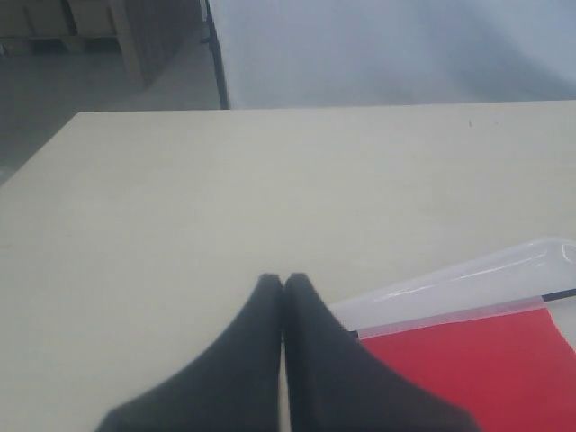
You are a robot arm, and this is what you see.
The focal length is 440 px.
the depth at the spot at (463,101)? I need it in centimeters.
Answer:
~81.1 centimeters
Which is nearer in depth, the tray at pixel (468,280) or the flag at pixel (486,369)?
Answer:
the flag
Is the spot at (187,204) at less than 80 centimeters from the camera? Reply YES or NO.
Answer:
YES
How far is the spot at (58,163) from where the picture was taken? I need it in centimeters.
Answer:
~55.3 centimeters
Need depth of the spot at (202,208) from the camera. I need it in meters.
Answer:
~0.459 meters
